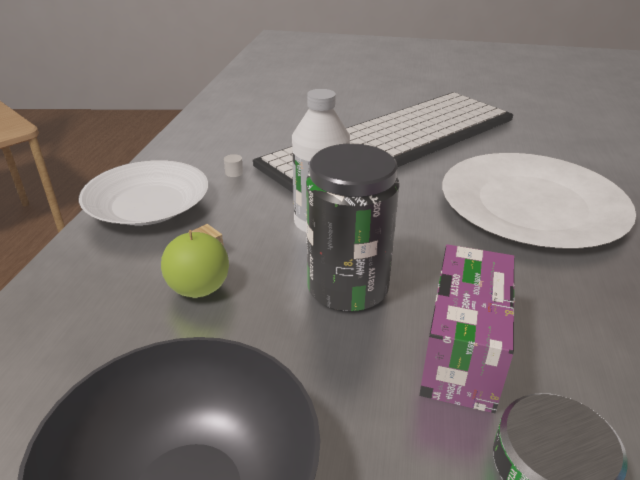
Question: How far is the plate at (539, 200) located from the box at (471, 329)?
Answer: roughly 35.5 cm

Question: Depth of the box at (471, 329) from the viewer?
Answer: roughly 42.1 cm

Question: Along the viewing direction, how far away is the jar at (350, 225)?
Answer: roughly 47.8 cm

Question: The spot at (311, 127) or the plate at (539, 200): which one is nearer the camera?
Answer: the spot at (311, 127)

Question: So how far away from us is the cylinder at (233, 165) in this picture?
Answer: roughly 75.5 cm

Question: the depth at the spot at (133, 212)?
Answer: roughly 68.2 cm

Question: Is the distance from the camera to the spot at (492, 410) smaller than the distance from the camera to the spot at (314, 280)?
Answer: yes

